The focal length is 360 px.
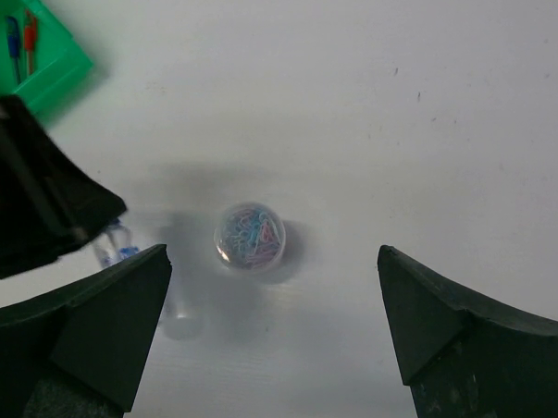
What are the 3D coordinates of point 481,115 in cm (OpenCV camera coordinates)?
(19.4, -9.0, 34.0)

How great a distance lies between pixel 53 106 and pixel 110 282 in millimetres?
419

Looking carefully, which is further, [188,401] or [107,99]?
[107,99]

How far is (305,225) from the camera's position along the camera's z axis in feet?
1.11

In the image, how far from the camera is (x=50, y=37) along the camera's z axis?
0.45 m

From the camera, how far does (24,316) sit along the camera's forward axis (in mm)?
76

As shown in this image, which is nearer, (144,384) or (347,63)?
(144,384)

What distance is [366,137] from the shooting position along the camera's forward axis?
1.158 ft

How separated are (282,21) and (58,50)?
27.8 centimetres

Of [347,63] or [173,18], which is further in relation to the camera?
[173,18]

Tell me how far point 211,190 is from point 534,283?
11.78 inches

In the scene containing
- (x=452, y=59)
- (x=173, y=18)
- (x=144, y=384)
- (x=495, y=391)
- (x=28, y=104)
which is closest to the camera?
(x=495, y=391)

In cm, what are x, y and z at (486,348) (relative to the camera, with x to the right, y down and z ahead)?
(3.9, 2.7, 6.8)

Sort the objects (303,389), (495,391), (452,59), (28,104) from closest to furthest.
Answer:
(495,391)
(303,389)
(452,59)
(28,104)

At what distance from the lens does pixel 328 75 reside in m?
0.38

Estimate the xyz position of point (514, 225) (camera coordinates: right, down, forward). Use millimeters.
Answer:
(205, 14, 308)

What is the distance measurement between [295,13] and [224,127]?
0.16 metres

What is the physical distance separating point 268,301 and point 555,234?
253 mm

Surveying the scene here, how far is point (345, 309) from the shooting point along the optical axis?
0.31 m

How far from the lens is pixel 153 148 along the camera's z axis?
0.39m

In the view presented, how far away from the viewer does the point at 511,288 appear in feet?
0.97

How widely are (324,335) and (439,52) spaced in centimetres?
30.2

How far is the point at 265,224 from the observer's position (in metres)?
0.30
